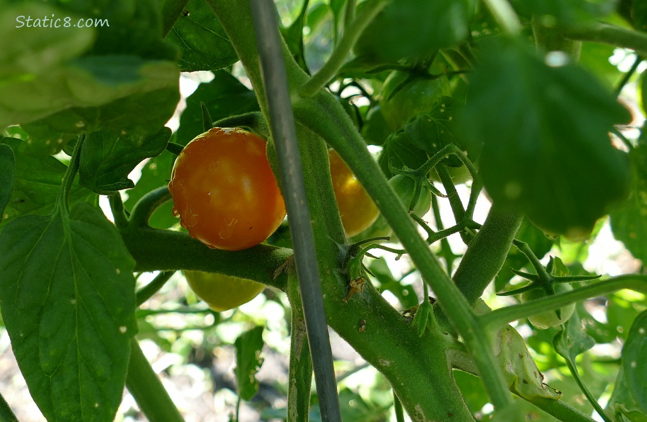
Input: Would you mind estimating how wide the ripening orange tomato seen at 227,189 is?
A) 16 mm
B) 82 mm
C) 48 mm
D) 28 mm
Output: D
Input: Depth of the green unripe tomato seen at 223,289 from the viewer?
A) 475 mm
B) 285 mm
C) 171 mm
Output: B
